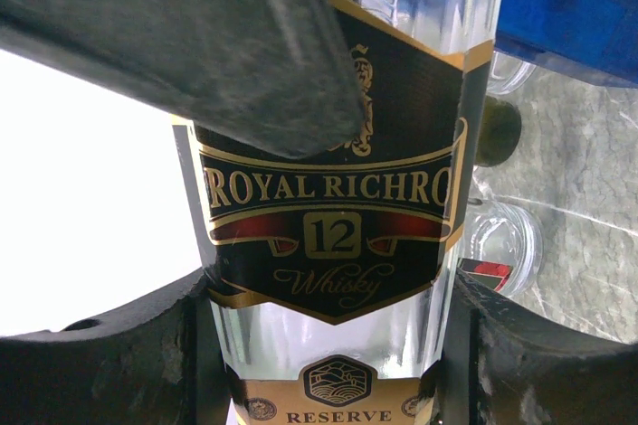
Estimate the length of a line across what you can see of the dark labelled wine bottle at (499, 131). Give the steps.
Actual size ≈ 6.6 cm
Edge pixels: (493, 165), (506, 102)
Apparent size = √((506 − 493)² + (165 − 102)²) = 64 px
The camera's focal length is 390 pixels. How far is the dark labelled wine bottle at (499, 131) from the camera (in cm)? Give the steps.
Distance from the camera = focal length × actual size ÷ apparent size = 390 × 6.6 ÷ 64 = 40.2 cm
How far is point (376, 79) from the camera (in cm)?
6.9
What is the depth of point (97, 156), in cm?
58.2
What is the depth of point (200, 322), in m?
0.100
